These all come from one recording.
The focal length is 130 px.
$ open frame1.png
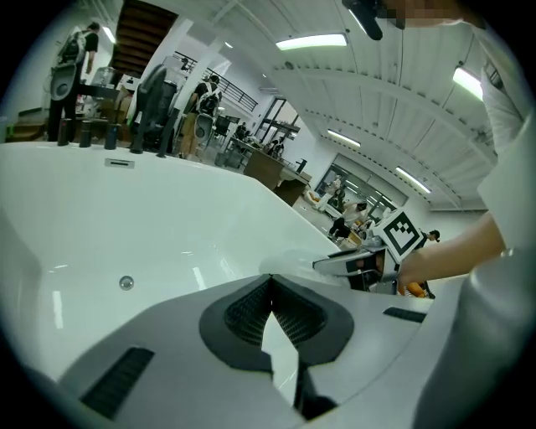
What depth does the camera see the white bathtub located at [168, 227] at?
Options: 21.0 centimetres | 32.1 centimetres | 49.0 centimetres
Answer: 49.0 centimetres
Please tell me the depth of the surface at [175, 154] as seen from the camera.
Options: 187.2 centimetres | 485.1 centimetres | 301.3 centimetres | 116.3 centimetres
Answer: 187.2 centimetres
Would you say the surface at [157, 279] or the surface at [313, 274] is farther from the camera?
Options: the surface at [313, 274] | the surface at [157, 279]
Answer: the surface at [157, 279]
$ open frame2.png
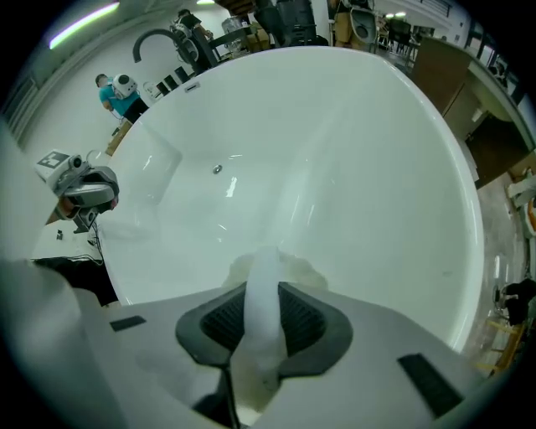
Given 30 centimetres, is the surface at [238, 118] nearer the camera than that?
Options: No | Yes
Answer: No
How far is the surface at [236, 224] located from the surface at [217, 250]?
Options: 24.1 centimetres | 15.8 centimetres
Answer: 15.8 centimetres
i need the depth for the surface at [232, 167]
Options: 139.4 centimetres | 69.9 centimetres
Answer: 69.9 centimetres
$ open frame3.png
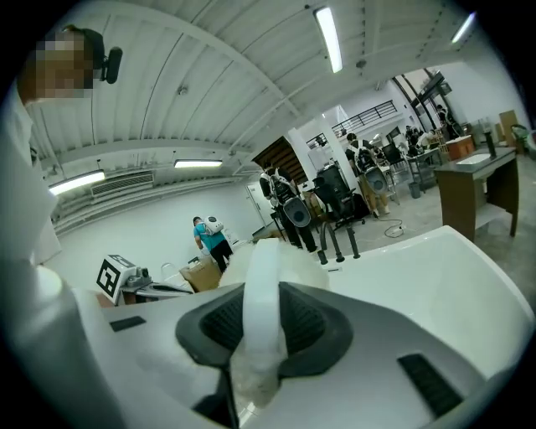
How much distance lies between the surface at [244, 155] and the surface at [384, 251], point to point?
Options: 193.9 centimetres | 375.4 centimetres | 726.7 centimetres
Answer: 375.4 centimetres
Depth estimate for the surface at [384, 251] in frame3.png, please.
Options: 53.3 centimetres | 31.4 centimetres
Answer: 53.3 centimetres
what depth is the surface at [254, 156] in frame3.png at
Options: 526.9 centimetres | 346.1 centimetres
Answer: 346.1 centimetres
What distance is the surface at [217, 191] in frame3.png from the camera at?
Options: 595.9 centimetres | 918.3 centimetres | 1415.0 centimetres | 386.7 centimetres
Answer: 386.7 centimetres
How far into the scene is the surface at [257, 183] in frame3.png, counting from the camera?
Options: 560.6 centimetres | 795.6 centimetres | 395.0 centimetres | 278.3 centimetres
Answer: 560.6 centimetres
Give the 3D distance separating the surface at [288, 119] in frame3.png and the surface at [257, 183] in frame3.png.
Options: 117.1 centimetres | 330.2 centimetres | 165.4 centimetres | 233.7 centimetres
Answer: 330.2 centimetres
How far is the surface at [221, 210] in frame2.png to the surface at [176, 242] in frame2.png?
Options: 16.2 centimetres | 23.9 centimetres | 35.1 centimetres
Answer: 35.1 centimetres
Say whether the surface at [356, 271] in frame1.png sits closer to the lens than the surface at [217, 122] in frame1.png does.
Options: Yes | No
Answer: Yes
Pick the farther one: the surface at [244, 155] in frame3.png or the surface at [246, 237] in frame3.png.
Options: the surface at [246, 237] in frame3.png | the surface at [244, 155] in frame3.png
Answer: the surface at [246, 237] in frame3.png
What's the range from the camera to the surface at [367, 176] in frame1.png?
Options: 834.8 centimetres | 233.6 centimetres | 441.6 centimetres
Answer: 441.6 centimetres
